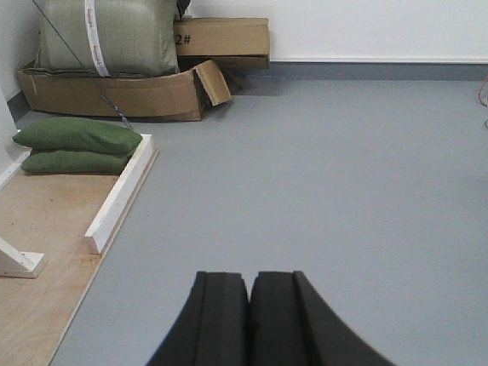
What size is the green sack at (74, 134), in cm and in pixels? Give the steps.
Real span ≈ 47.3 cm
Endpoints: (21, 131), (141, 139)
Span in pixels = √((141 − 21)² + (139 − 131)²) = 120 px
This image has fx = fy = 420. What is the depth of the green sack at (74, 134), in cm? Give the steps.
Distance from the camera = focal length × real span / span in pixels = 420 × 47.3 / 120 = 165.6 cm
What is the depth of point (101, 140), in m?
1.69
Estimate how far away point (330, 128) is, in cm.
207.8
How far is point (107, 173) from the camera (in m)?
1.77
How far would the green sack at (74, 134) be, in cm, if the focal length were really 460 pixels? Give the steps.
Distance from the camera = focal length × real span / span in pixels = 460 × 47.3 / 120 = 181.3 cm
